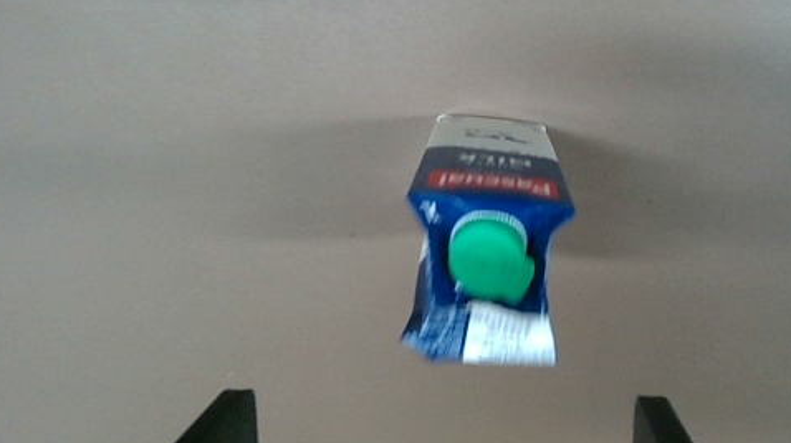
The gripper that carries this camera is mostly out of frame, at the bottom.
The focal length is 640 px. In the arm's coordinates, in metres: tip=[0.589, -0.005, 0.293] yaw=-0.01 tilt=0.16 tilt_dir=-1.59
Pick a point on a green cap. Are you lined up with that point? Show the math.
Green cap: pixel (490, 265)
Going straight down, the gripper lands at: (461, 282)
Error right in the image: about 0.012 m
Error up in the image: about 0.007 m
Image right, in the arm's axes = (cos(yaw), sin(yaw)) = (cos(-0.01), sin(-0.01)) = (1.000, -0.010)
Image up, in the arm's axes = (-sin(yaw), cos(yaw)) = (0.010, 1.000)
Move = error right * image right + error up * image up = 0.012 * (1.000, -0.010) + 0.007 * (0.010, 1.000) = (0.012, 0.007) m
New position = tip + move = (0.589, -0.005) + (0.012, 0.007) = (0.601, 0.002) m
Length of the move = sqrt(0.012^2 + 0.007^2) = 0.014 m
Lined up (within 0.02 m)? 0.014 < 0.02, so yes
